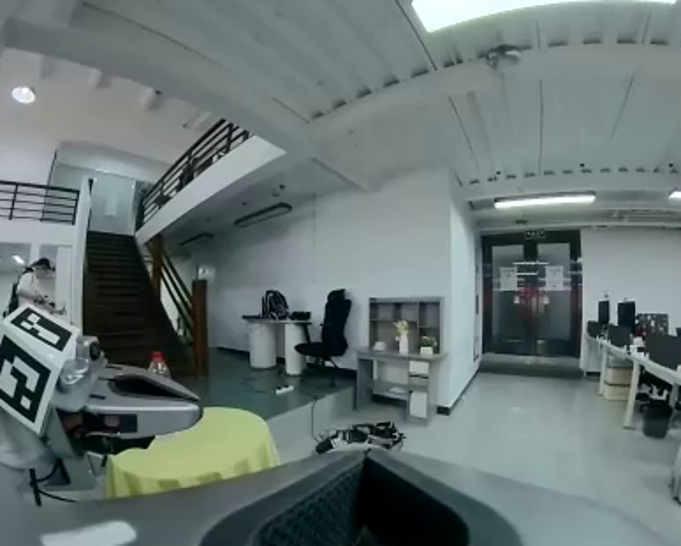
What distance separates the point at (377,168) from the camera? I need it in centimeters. 310.7
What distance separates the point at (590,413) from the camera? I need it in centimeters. 191.5
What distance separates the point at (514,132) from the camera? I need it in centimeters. 211.2
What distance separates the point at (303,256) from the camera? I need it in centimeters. 395.4
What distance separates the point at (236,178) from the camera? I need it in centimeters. 290.8
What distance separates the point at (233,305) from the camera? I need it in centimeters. 496.3
